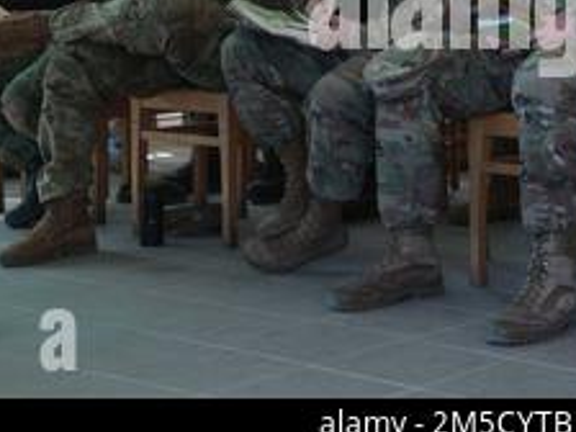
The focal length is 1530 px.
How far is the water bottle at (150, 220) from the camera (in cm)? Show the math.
Endpoints: (152, 186), (152, 247)
Real size ≈ 17.3 cm
Size in pixels = 247 - 186 = 61 px
Distance from the camera = focal length × real size / size in pixels = 1530 × 17.3 / 61 = 433.9 cm
